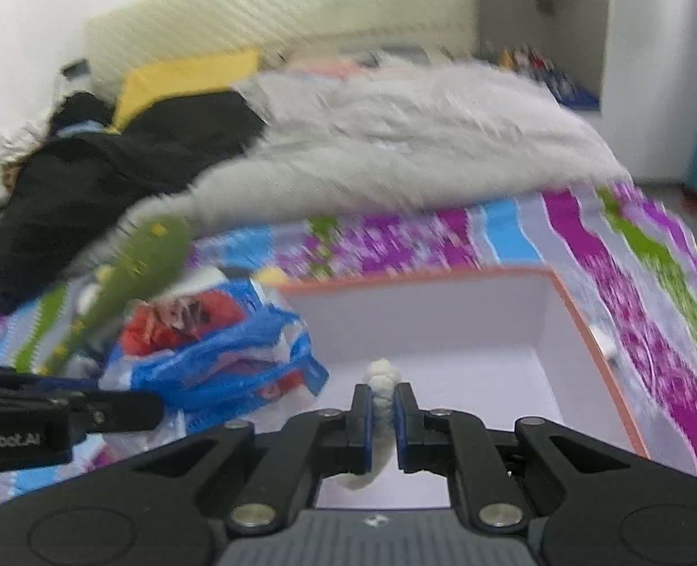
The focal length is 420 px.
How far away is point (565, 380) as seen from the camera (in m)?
0.36

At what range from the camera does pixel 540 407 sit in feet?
1.27

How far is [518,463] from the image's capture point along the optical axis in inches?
3.14

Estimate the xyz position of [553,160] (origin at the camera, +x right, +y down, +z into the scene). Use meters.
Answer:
(0.399, -0.245, 0.736)

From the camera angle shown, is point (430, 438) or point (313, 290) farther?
point (313, 290)

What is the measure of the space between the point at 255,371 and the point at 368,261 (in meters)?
0.40

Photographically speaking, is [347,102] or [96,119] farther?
[96,119]

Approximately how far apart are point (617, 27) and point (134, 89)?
2.02m

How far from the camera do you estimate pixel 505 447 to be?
0.08m

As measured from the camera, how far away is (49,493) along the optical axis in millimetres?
52

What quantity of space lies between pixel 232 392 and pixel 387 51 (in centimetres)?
175.7

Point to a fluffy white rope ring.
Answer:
(382, 382)

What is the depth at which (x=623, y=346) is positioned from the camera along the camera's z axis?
429 mm

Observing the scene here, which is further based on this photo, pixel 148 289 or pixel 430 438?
pixel 148 289

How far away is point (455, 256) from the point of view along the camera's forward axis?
1.917 feet

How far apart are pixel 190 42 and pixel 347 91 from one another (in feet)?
3.44

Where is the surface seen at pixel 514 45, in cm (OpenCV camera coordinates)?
(75.5, -112.7, 165.0)

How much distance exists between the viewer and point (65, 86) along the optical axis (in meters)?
1.61
